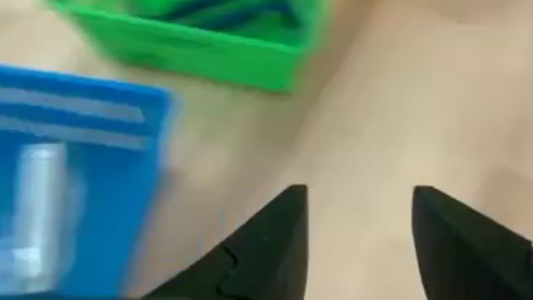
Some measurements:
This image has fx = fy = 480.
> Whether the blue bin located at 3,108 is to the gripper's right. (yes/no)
no
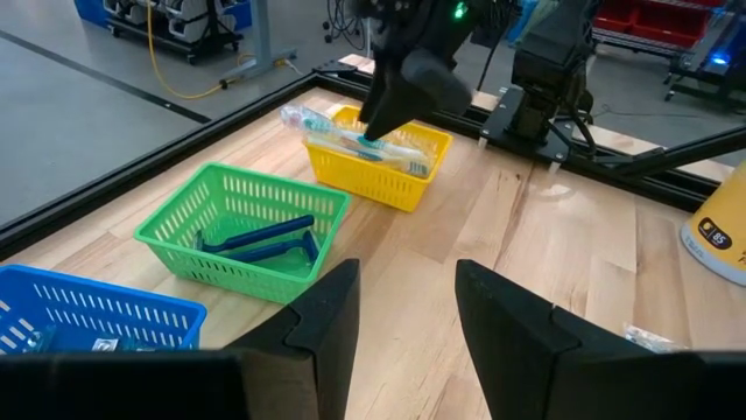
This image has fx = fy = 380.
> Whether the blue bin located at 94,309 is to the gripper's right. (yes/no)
no
